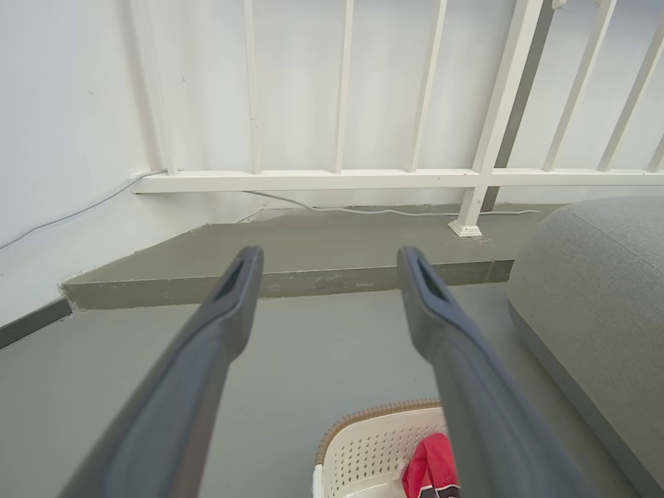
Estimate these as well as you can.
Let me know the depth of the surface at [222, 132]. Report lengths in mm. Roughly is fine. 866 millimeters
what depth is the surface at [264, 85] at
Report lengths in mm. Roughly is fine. 891 millimeters
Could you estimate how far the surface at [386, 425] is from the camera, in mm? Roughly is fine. 453 millimeters
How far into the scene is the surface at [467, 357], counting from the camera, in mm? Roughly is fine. 69 millimeters
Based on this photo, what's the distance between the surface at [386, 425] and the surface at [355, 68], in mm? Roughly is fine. 868 millimeters
